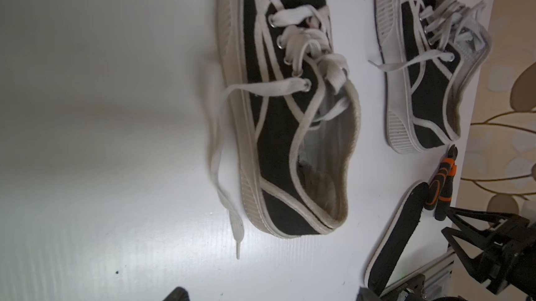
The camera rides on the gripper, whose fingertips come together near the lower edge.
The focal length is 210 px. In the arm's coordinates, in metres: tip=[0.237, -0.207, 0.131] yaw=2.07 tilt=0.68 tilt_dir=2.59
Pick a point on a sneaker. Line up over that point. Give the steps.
Sneaker: at (291, 96)
Where the gripper would land: (199, 223)
Error right in the image: about 0.048 m
Error up in the image: about 0.097 m
Image right, in the arm's axes = (cos(yaw), sin(yaw)) = (cos(2.07), sin(2.07)) = (-0.479, 0.878)
Image up, in the arm's axes = (-sin(yaw), cos(yaw)) = (-0.878, -0.479)
Move = error right * image right + error up * image up = 0.048 * (-0.479, 0.878) + 0.097 * (-0.878, -0.479) = (-0.108, -0.004) m
Goal = tip + move = (0.237, -0.207) + (-0.108, -0.004) = (0.129, -0.211) m
Length of the move = sqrt((-0.108)^2 + (-0.004)^2) = 0.108 m
Already lined up (within 0.02 m)? 0.108 >= 0.02, so no
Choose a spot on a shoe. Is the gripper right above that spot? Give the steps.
Shoe: at (434, 39)
Where the gripper would land: (199, 223)
Error right in the image: about 0.263 m
Error up in the image: about 0.182 m
Image right, in the arm's axes = (cos(yaw), sin(yaw)) = (cos(2.07), sin(2.07)) = (-0.479, 0.878)
Image up, in the arm's axes = (-sin(yaw), cos(yaw)) = (-0.878, -0.479)
Move = error right * image right + error up * image up = 0.263 * (-0.479, 0.878) + 0.182 * (-0.878, -0.479) = (-0.286, 0.144) m
Goal = tip + move = (0.237, -0.207) + (-0.286, 0.144) = (-0.049, -0.063) m
Length of the move = sqrt((-0.286)^2 + 0.144^2) = 0.320 m
Lined up (within 0.02 m)? 0.320 >= 0.02, so no
